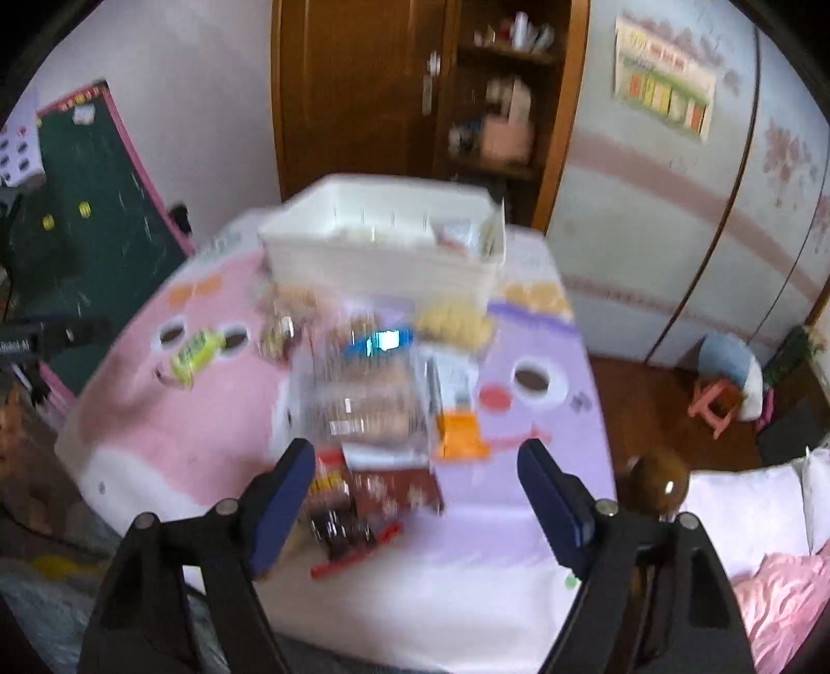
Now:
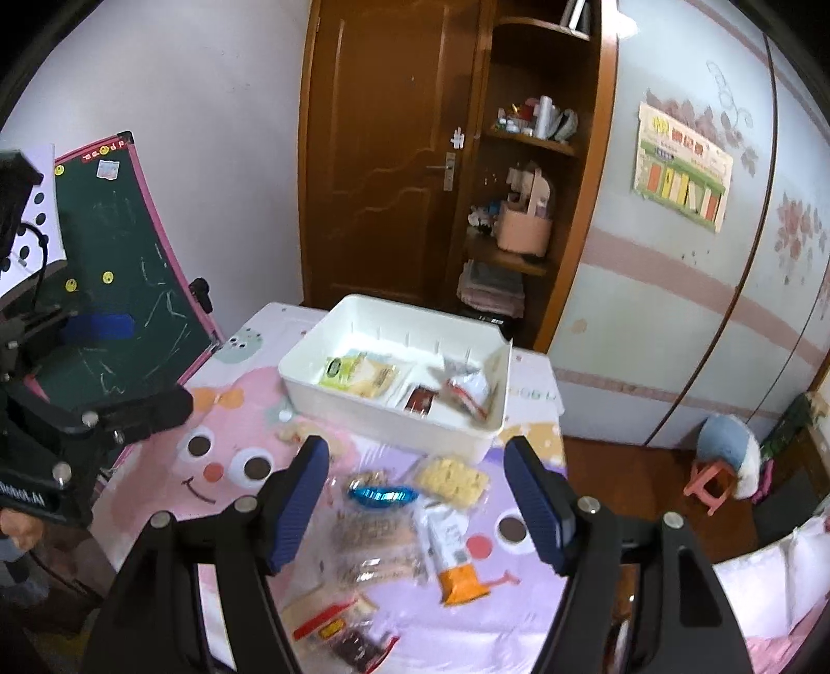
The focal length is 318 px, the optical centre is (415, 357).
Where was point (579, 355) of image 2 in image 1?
[571, 260]
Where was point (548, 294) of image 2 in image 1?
[535, 195]
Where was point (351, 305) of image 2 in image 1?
[333, 185]
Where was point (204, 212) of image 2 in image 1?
[180, 149]
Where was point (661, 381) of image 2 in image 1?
[657, 289]
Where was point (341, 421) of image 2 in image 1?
[325, 281]
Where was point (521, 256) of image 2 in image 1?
[505, 163]
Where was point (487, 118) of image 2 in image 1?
[463, 40]
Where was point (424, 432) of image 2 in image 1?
[418, 274]
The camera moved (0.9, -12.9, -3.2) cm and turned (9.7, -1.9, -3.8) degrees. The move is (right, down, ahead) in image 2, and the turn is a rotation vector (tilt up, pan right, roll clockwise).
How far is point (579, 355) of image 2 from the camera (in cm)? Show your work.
Same point in image 1: (571, 260)
Lens distortion: too large to triangulate
Estimated depth ≈ 105.3 cm
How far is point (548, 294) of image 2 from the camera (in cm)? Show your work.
Same point in image 1: (535, 195)
Lens distortion: too large to triangulate
Estimated depth ≈ 94.8 cm
